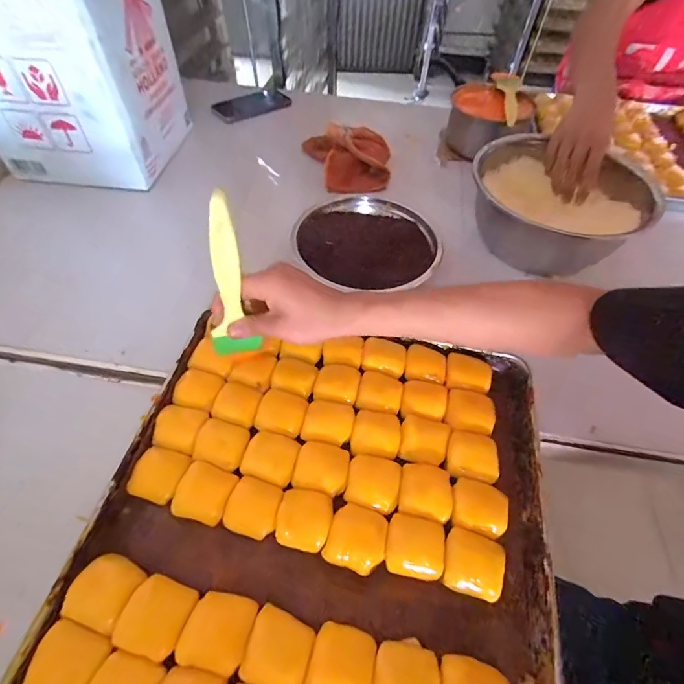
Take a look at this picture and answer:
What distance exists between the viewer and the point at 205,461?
1.245ft

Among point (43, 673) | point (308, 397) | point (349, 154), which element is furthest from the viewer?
point (349, 154)

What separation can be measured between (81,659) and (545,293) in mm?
479

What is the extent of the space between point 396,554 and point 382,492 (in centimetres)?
5.3

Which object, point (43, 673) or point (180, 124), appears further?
point (180, 124)

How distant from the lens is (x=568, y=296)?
1.135ft

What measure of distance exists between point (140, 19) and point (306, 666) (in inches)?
32.84

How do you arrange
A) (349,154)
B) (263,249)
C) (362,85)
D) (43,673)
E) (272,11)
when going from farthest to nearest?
(362,85) → (263,249) → (272,11) → (349,154) → (43,673)

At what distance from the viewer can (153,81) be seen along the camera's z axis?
2.069ft

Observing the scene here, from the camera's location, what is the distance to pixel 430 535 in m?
0.347

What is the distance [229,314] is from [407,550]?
270 mm

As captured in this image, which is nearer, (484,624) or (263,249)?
(484,624)

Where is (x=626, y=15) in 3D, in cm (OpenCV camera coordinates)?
(58.2, -66.9, 79.0)

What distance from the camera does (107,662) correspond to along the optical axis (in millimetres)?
289

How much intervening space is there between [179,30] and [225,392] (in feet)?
4.970

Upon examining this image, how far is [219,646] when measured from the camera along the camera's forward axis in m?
0.299

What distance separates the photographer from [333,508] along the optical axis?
0.359 meters

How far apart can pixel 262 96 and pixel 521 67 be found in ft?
6.345

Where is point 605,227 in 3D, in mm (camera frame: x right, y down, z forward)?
(391, -170, 572)

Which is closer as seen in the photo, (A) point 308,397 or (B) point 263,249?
(A) point 308,397

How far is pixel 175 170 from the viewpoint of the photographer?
1.033m

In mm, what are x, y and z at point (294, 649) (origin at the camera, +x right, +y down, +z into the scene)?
(-37, 240, 300)

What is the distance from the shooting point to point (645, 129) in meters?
0.807
